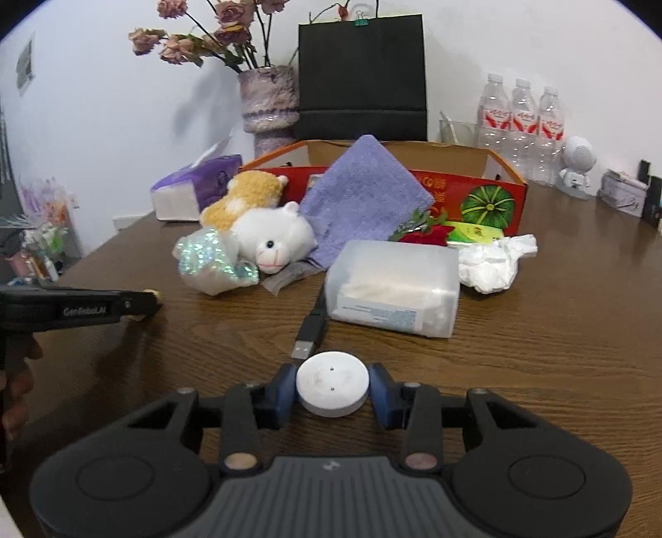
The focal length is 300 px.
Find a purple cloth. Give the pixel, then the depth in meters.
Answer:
(364, 194), 0.296 meters

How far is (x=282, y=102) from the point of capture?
549 mm

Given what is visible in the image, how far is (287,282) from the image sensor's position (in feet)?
0.83

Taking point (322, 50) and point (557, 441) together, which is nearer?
point (557, 441)

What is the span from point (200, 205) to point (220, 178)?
0.06 meters

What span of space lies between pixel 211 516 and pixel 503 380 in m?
0.18

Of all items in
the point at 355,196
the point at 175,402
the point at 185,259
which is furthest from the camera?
the point at 355,196

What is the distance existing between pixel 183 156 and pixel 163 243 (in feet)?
2.06

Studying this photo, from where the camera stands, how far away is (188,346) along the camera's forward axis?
0.681 feet

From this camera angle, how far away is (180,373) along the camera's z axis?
186mm

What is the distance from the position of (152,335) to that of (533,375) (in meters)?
0.28

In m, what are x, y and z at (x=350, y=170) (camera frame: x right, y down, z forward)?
(0.020, -0.128, 0.289)

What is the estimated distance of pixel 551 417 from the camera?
0.14 metres

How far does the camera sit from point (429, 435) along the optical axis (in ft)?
0.22

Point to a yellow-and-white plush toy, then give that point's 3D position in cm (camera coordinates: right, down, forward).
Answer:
(256, 188), at (-7.6, -11.2, 29.4)

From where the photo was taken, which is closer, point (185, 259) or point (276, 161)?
point (185, 259)

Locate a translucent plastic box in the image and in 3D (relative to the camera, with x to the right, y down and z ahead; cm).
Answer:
(393, 285), at (3.8, -0.8, 18.6)

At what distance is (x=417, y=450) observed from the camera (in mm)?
60

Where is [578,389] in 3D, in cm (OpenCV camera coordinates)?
(16.0, 5.9, 14.5)

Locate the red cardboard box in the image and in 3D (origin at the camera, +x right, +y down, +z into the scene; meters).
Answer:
(488, 198), at (0.161, -0.102, 0.274)

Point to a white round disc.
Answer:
(332,382)

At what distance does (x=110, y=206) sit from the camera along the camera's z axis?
105.8 cm

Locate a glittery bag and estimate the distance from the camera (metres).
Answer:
(206,260), 0.225 metres
